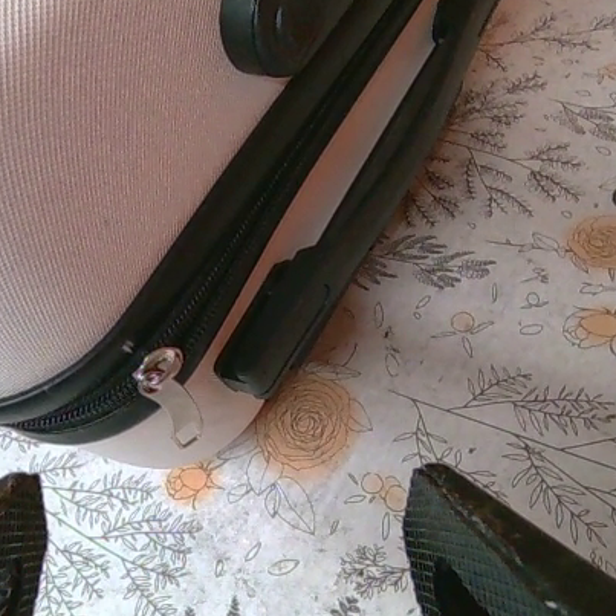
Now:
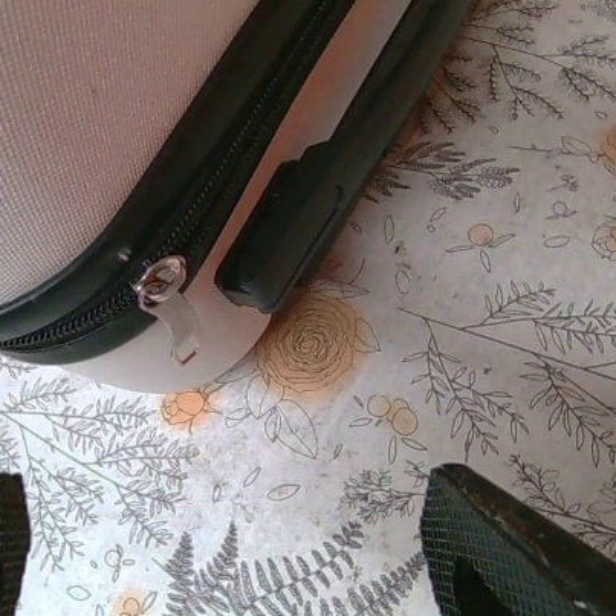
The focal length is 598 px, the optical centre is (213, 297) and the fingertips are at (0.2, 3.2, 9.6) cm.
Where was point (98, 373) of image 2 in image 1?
[105, 450]
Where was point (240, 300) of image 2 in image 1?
[237, 387]
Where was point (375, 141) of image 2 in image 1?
[359, 243]
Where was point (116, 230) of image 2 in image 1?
[122, 328]
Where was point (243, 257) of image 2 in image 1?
[240, 348]
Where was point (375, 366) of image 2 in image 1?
[368, 444]
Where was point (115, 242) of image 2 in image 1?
[120, 338]
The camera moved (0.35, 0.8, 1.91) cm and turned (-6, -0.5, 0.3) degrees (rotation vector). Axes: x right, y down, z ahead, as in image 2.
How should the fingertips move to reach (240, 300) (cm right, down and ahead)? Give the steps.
Same point in image 1: (237, 387)
Lens distortion: small
Corrected for the turn = (237, 387) rotated by (6, 0.5, -0.3) degrees = (242, 324)
Parallax in y = 324 − 300 = 24 px
Pixels from centre = 324 − 297 = 27 px
Depth = (focal length × move down − pixels from centre × move ahead) / parallax = (598 × 0.8 − 27 × 1.91) / 24 = (478.4 − 51.57) / 24 = 426.83 / 24 = 17.8 cm
Right of the camera = (x − centre x) × depth / focal length = (240 − 213) × 17.8 / 598 = 0.8 cm
Down from the camera = (y − centre y) × depth / focal length = (300 − 297) × 17.8 / 598 = 0.1 cm
Offset = (right, down, depth) − fingertips = (0.8, 0.1, 17.8) − (0.2, 3.2, 9.6) = (0.6, -3.1, 8.2) cm
Would the fingertips close on that exact spot? no
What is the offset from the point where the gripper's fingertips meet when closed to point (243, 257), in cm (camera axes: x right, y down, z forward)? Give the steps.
Same point in image 1: (240, 348)
Lens distortion: small
Corrected for the turn = (240, 348) rotated by (6, 0.5, -0.3) degrees = (245, 285)
Parallax in y = 285 − 257 = 28 px
Pixels from centre = 285 − 297 = -12 px
Depth = (focal length × move down − pixels from centre × move ahead) / parallax = (598 × 0.8 − (-12) × 1.91) / 28 = (478.4 − (-22.92)) / 28 = 501.32 / 28 = 17.9 cm
Right of the camera = (x − centre x) × depth / focal length = (243 − 213) × 17.9 / 598 = 0.9 cm
Down from the camera = (y − centre y) × depth / focal length = (257 − 297) × 17.9 / 598 = -1.2 cm
Offset = (right, down, depth) − fingertips = (0.9, -1.2, 17.9) − (0.2, 3.2, 9.6) = (0.7, -4.4, 8.3) cm
Would the fingertips close on that exact spot? no
